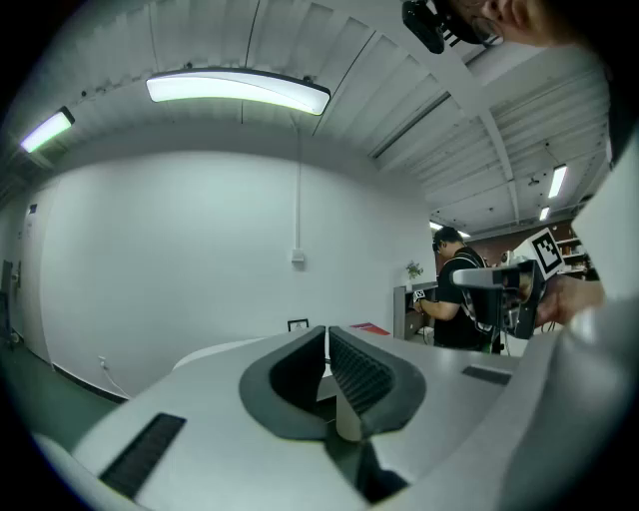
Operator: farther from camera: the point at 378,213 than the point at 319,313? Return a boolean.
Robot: True
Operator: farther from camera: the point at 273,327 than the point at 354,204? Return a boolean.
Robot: False
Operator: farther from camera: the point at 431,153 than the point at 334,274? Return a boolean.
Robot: True
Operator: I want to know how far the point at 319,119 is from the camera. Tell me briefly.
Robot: Close to 1.14 m.
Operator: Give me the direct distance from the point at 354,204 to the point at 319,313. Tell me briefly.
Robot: My estimate is 1.05 m.
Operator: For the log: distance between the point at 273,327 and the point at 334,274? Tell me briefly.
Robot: Looks like 0.62 m.
